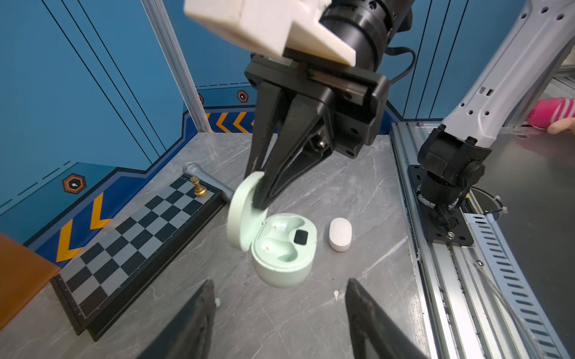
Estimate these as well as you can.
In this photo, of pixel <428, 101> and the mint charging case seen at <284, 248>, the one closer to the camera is the mint charging case seen at <284, 248>.
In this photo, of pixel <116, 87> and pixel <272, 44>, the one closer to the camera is pixel <272, 44>.
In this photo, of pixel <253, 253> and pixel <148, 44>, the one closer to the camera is pixel <253, 253>.
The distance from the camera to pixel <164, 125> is 71.3 cm.
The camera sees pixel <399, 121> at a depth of 64.9 cm.
